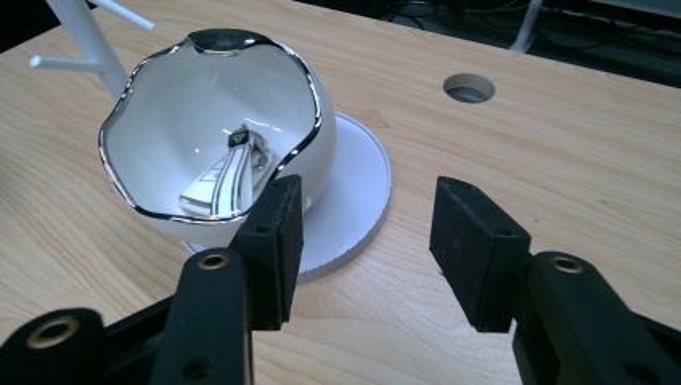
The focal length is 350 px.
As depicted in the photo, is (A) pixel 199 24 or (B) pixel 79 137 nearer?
(B) pixel 79 137

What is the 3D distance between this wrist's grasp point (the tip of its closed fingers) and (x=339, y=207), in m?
0.135

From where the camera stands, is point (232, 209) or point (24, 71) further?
point (24, 71)

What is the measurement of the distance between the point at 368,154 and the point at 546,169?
0.142 metres

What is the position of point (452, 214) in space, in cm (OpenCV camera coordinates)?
(2.9, 0.6, 9.1)

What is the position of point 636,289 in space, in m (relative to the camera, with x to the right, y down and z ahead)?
(0.184, 0.060, 0.214)

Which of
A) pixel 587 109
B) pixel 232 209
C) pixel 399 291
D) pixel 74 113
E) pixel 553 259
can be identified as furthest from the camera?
pixel 74 113

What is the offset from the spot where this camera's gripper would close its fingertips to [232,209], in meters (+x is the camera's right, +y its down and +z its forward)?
(-0.067, 0.003, 0.075)

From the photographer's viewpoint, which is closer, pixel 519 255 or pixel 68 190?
pixel 519 255

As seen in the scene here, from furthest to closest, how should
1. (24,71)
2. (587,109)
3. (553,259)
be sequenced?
(24,71) → (587,109) → (553,259)

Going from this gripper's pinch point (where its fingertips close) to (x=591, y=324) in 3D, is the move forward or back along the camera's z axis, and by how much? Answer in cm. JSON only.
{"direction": "back", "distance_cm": 5.8}

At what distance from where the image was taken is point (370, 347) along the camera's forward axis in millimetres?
202

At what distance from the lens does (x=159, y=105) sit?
0.231 metres

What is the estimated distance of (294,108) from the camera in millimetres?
223

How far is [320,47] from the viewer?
0.405 metres

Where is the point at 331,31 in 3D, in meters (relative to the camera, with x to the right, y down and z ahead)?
(-0.010, -0.197, 0.426)

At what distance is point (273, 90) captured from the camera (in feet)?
0.752

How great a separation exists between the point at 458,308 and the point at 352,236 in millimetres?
79

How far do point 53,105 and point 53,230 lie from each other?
0.177m

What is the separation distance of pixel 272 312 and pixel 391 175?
195 millimetres

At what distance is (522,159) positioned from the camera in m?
0.284

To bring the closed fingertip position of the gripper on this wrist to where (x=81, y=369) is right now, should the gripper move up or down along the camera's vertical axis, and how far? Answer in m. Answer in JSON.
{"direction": "down", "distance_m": 0.020}

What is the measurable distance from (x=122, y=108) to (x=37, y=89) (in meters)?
0.275

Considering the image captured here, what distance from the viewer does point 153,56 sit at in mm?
213

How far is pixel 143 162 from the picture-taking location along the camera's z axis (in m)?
0.222

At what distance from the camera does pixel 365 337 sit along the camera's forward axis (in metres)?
0.206

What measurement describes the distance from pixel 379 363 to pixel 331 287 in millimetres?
53
